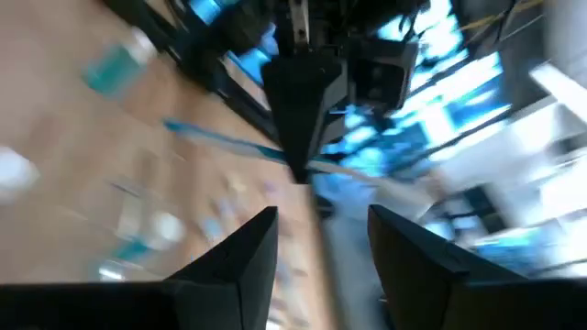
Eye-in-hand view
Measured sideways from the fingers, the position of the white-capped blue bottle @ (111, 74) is 23.2 centimetres left.
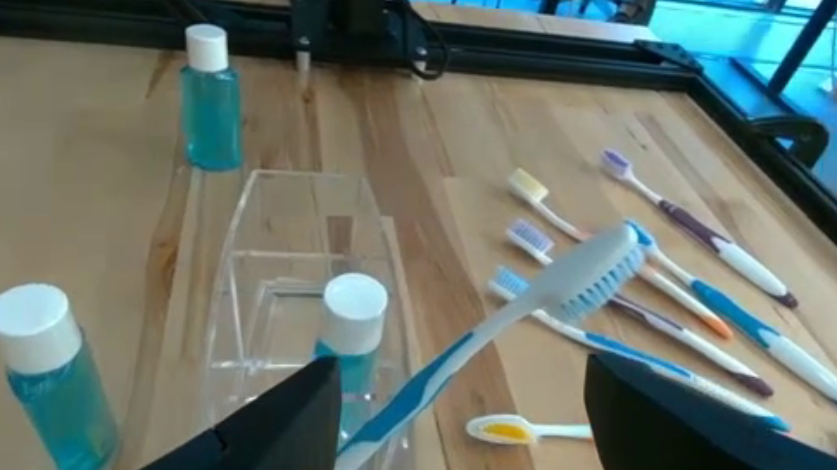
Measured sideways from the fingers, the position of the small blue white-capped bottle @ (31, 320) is 13.2 centimetres left.
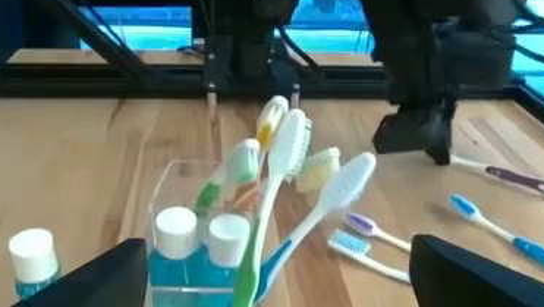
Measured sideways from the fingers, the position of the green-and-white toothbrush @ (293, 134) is 1.3 centimetres right.
